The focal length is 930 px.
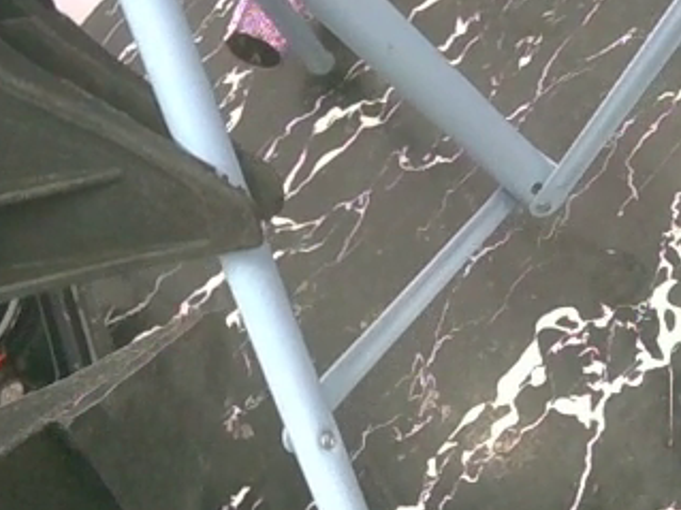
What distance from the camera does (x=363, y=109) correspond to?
52.3cm

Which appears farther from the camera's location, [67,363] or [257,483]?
[67,363]

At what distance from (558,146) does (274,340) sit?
22.0 centimetres

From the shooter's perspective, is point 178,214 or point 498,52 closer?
point 178,214

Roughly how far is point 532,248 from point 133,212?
0.709 feet

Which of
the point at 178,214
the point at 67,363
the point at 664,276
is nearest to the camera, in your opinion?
the point at 178,214

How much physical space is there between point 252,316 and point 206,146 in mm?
45

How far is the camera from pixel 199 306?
0.541 meters

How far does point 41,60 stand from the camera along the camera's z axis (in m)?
0.244

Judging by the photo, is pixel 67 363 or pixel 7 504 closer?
pixel 7 504

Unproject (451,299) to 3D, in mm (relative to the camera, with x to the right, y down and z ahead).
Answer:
(52, 20, 421)

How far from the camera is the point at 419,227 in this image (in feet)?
1.491

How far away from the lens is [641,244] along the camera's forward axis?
0.367 meters

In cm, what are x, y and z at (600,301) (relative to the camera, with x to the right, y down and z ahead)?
(10.7, 1.9, 36.8)

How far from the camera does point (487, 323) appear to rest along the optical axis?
40.2cm

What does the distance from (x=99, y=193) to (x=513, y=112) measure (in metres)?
0.261

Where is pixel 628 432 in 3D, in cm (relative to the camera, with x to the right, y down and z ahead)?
(10.8, 6.7, 33.7)

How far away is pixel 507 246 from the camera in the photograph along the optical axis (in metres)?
0.413

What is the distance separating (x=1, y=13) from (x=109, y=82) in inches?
1.21

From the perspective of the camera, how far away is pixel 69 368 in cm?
60.0

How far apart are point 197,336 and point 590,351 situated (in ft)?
0.837

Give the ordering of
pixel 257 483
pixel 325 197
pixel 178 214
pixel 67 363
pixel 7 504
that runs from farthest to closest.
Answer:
1. pixel 67 363
2. pixel 325 197
3. pixel 257 483
4. pixel 178 214
5. pixel 7 504

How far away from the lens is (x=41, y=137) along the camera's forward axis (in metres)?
0.229
